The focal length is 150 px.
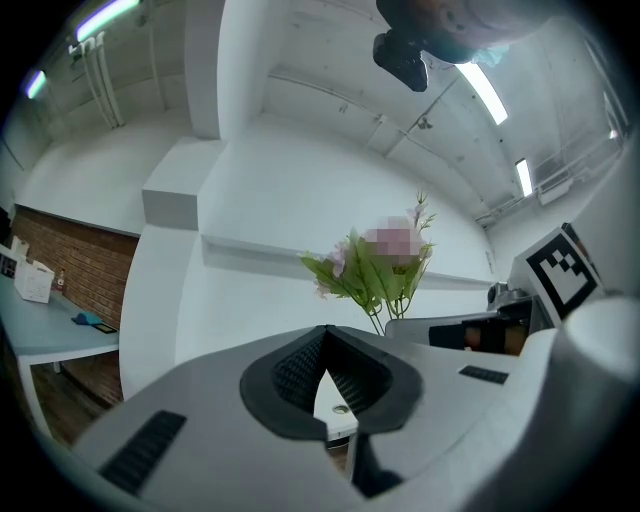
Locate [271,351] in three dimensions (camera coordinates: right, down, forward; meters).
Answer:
(-0.025, 0.049, 0.067)

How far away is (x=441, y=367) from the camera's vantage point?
0.151ft

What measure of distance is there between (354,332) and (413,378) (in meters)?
0.049

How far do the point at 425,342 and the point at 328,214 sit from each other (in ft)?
1.510

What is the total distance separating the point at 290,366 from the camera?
0.215 feet

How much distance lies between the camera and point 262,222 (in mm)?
439

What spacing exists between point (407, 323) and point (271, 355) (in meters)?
0.110

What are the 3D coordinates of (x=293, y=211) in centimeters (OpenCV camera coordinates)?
(-8.9, -14.1, 47.1)

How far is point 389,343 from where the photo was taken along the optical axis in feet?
0.236

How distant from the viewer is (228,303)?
403mm

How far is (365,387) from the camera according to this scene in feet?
0.205

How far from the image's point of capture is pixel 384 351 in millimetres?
64

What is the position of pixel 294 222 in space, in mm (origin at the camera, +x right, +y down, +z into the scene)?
(-86, -106, 474)

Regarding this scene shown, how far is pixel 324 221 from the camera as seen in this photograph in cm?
50.3

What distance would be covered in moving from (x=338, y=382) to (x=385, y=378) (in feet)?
0.167

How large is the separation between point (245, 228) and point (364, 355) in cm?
45.2

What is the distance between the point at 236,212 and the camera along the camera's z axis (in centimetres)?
40.8
